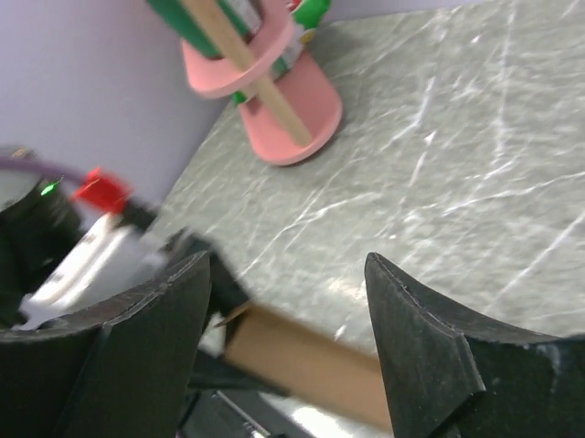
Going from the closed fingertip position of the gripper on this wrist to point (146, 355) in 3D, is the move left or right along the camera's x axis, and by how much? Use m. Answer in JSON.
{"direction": "left", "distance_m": 0.032}

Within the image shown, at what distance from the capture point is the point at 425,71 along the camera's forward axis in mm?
584

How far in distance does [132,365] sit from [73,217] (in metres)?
0.176

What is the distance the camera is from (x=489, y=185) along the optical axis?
17.32 inches

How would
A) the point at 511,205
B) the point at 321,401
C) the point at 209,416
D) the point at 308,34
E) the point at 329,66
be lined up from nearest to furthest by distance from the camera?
the point at 321,401
the point at 511,205
the point at 209,416
the point at 308,34
the point at 329,66

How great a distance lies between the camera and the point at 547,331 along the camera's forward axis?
34.1cm

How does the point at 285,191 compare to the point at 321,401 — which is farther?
the point at 285,191

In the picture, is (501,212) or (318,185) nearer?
(501,212)

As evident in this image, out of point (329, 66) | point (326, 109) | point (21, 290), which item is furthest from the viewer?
point (329, 66)

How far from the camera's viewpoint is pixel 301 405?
42.0 cm

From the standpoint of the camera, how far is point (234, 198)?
66.3 centimetres

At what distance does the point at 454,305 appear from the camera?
0.301ft

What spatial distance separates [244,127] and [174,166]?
0.191 meters

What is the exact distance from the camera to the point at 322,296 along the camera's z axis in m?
0.478

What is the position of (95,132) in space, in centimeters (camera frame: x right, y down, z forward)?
(-38.5, -16.0, 67.4)

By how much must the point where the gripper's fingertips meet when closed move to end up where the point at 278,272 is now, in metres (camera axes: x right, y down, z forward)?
(-0.026, 0.063, 0.383)

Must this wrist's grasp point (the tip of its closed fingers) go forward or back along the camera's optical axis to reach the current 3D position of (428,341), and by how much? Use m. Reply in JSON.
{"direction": "back", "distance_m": 0.074}

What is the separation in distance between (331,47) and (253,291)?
528 mm

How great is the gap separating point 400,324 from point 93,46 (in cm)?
75.3

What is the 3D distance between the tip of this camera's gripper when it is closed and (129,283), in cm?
6.9

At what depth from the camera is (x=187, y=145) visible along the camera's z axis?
2.703ft

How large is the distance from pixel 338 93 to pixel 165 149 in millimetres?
394

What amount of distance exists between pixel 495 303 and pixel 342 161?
0.993 feet

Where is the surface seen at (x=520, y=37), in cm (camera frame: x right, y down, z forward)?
(32.6, -26.5, 52.4)

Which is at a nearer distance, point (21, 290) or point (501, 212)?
point (21, 290)

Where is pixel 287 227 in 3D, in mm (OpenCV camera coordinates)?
(-19, 17, 566)

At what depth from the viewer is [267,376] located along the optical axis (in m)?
0.219
